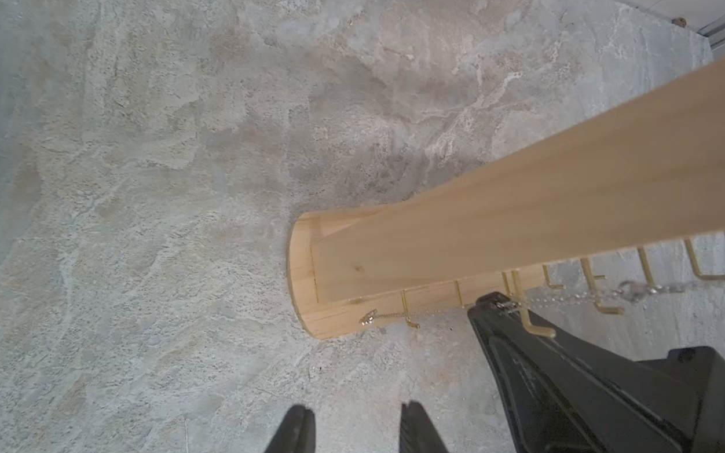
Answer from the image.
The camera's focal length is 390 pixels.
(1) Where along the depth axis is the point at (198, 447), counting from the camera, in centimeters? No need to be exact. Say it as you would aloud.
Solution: twenty-five centimetres
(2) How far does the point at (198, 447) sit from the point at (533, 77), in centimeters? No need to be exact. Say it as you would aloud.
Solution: forty-five centimetres
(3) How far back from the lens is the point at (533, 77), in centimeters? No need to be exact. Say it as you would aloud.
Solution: forty-three centimetres
